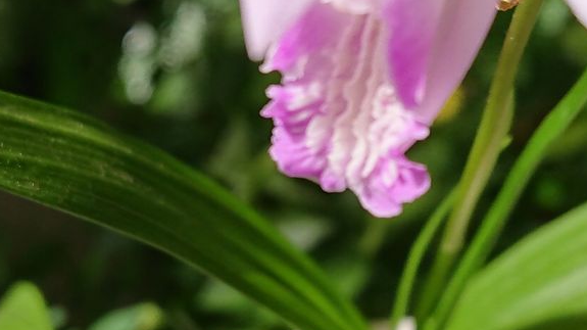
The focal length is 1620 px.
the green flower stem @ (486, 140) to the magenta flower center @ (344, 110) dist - 2.2 cm
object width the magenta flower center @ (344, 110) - 1.2 cm
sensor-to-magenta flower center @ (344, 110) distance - 14.4 cm
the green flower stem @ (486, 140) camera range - 15.9 cm
